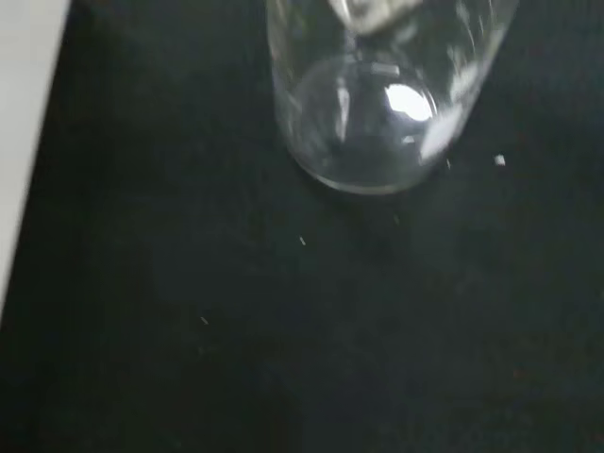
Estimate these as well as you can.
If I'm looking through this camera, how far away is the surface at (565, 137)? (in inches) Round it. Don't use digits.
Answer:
eight inches
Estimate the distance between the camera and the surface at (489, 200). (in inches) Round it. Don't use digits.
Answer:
eight inches
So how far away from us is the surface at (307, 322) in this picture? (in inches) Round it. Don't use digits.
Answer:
seven inches
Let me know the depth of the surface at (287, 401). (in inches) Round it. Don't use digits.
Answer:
six inches
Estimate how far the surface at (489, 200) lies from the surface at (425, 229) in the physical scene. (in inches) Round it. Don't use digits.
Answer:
one inch
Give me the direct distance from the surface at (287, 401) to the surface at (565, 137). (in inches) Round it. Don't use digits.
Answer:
five inches
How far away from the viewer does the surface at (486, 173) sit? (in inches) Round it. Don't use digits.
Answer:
eight inches
